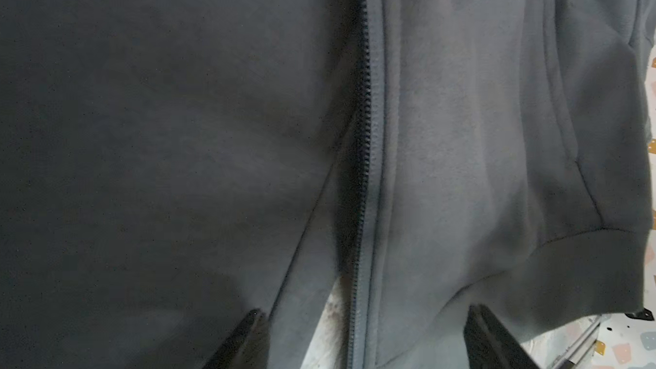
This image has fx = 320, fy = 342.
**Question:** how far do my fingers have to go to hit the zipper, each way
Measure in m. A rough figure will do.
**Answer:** Left: 0.00 m / down: 0.04 m / forward: 0.02 m.

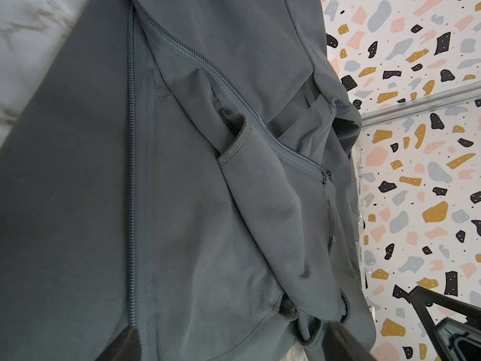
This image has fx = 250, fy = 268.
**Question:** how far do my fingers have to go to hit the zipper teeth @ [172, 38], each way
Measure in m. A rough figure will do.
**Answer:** Left: 0.04 m / up: 0.10 m / forward: 0.15 m.

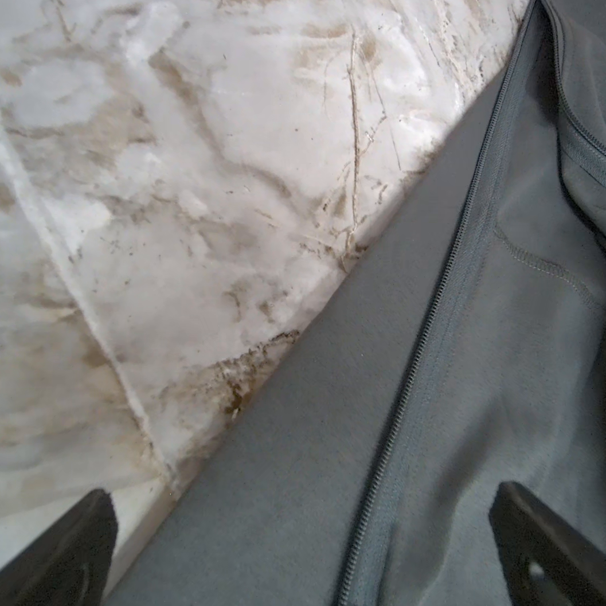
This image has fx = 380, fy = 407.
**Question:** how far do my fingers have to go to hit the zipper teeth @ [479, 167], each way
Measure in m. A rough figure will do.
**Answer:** Right: 0.10 m / up: 0.05 m / forward: 0.15 m.

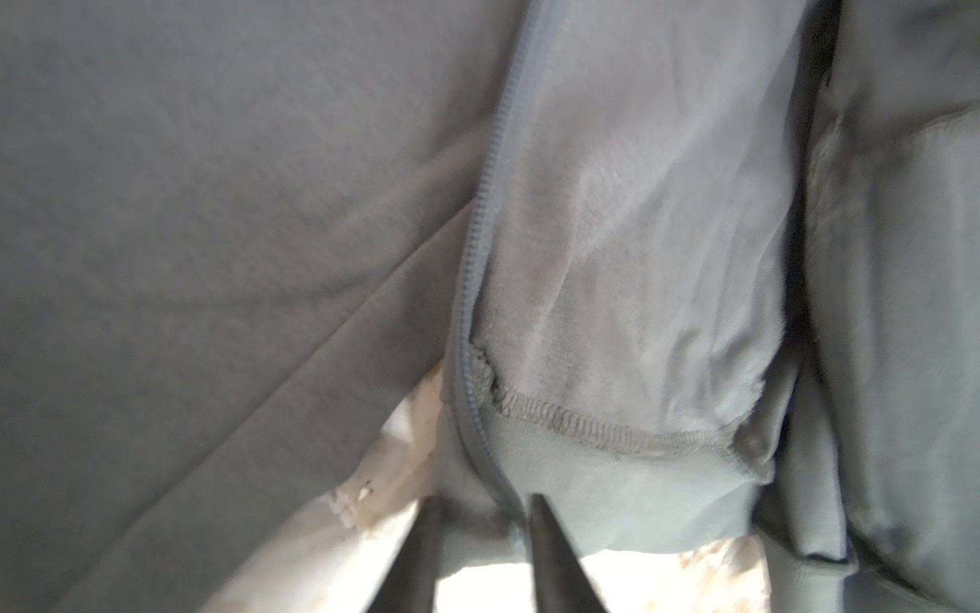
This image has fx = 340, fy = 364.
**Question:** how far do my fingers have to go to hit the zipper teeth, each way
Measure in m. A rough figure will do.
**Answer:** Left: 0.00 m / up: 0.06 m / forward: 0.02 m.

